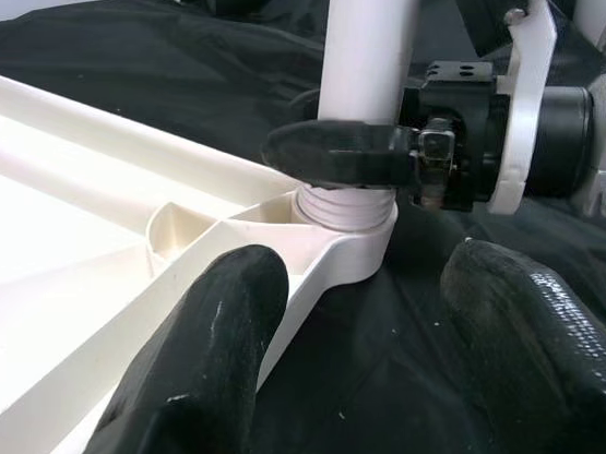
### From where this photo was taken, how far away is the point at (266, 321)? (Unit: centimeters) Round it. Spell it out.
Nine centimetres.

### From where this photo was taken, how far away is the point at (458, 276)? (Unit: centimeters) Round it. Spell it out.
Nine centimetres.

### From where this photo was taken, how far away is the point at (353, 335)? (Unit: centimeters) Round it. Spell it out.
Twenty-two centimetres.

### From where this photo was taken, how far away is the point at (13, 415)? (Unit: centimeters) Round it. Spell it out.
Eleven centimetres.

